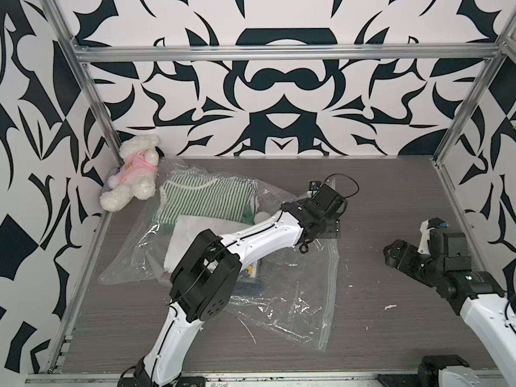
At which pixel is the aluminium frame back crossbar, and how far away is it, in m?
(151, 51), 0.956 m
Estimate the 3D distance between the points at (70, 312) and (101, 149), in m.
0.523
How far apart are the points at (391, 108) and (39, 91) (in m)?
1.025
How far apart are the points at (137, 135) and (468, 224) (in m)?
1.169
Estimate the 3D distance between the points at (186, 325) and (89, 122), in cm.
80.0
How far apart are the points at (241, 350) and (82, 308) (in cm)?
45.2
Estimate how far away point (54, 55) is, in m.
0.882
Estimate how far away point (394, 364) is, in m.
0.802
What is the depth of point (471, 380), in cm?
59.8
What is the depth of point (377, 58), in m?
0.989
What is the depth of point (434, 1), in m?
0.863
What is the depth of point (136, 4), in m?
0.856
